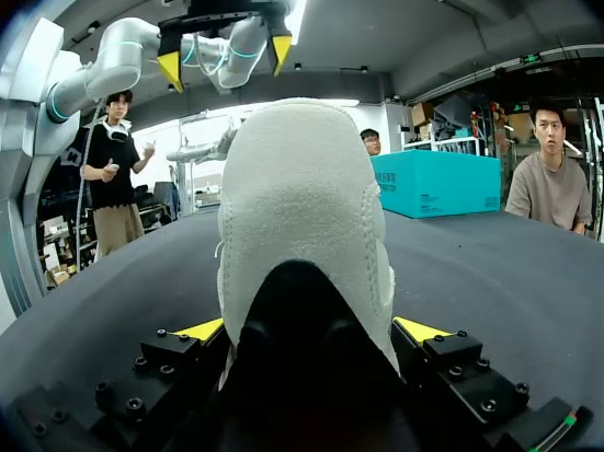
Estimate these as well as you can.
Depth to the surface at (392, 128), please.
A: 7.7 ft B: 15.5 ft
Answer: B
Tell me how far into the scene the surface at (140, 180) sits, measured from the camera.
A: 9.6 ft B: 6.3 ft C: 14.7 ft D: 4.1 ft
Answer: C
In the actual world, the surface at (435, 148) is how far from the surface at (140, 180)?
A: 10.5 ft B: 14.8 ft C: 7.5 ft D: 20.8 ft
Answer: D
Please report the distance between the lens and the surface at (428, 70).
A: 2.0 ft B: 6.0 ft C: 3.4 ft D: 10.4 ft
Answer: D
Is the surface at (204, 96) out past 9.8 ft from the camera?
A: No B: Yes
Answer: B
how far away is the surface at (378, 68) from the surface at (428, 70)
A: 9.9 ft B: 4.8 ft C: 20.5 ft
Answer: B
